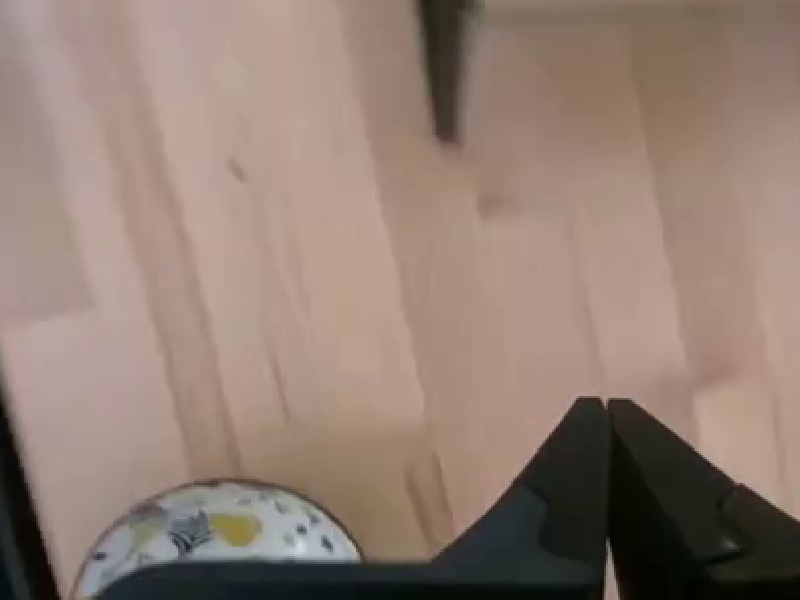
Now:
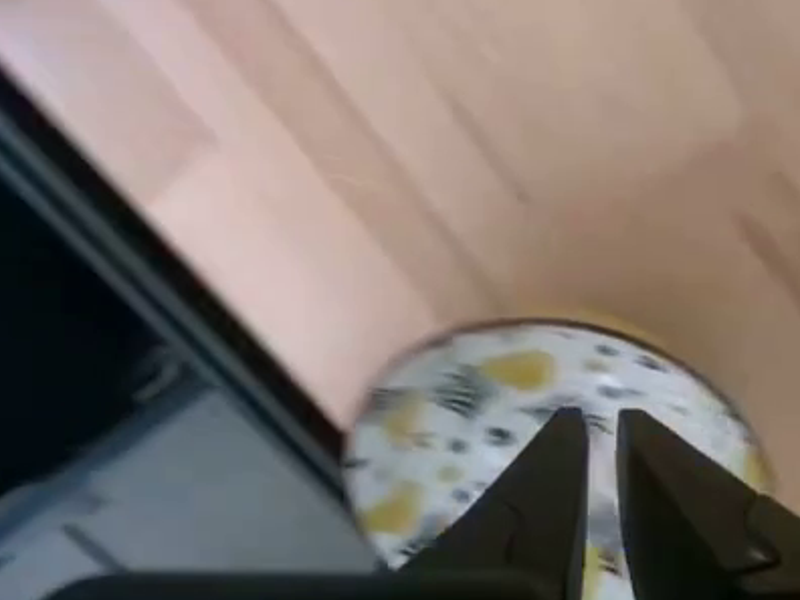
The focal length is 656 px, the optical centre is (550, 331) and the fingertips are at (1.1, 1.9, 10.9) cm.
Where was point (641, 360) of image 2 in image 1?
[322, 541]
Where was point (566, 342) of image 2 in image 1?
[276, 514]
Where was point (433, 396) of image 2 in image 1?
[168, 528]
